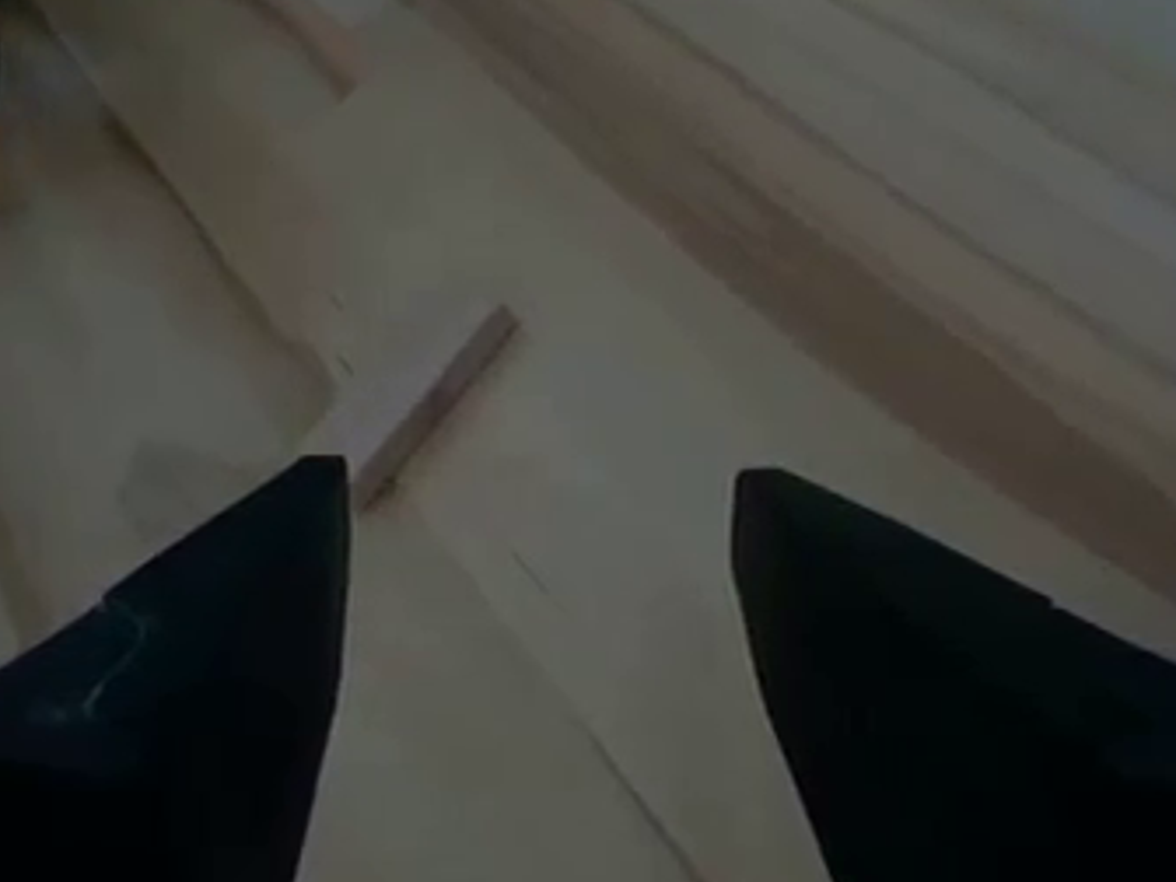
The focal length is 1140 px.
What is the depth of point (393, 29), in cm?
43.2
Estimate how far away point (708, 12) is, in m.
0.369
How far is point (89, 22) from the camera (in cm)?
52.4
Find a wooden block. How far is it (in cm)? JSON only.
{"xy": [393, 404], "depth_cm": 34.9}
